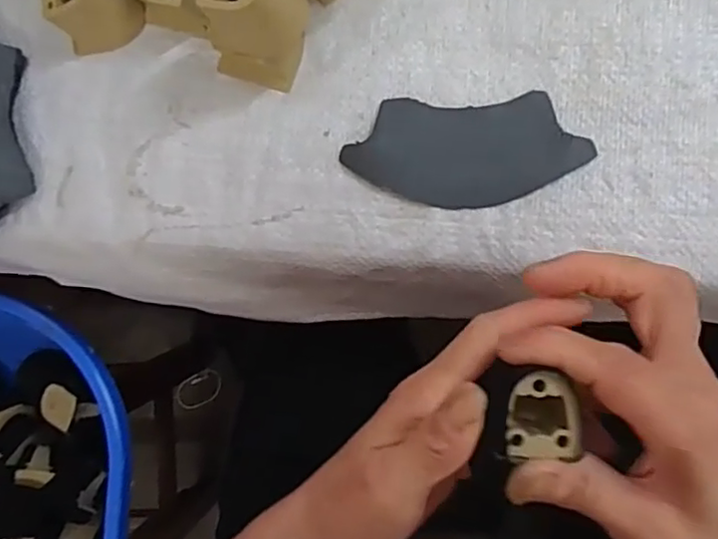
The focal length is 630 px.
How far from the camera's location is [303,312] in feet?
1.286

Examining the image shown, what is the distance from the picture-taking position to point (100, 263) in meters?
0.371

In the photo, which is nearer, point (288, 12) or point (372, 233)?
point (288, 12)

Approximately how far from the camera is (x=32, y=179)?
358 millimetres

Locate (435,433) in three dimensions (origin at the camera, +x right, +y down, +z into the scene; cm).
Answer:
(2.7, 5.7, 22.2)

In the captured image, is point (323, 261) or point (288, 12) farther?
point (323, 261)

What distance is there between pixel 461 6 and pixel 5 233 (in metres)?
0.288

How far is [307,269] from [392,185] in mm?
67

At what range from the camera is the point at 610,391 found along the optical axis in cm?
21.6

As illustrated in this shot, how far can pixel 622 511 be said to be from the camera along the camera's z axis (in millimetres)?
221

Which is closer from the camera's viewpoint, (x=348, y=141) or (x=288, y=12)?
(x=288, y=12)

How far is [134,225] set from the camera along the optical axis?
0.353m

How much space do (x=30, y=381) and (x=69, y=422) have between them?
92 mm

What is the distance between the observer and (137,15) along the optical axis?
0.355 metres

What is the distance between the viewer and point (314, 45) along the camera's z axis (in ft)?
1.148

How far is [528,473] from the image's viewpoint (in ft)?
0.731

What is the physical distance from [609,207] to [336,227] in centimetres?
14.2

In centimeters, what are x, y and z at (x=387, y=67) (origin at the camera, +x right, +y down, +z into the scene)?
(1.6, -11.0, 34.3)

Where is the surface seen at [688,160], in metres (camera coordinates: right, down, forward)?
(0.167, -0.055, 0.322)

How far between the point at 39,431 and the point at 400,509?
45.1 centimetres

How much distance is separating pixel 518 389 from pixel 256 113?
0.696 ft
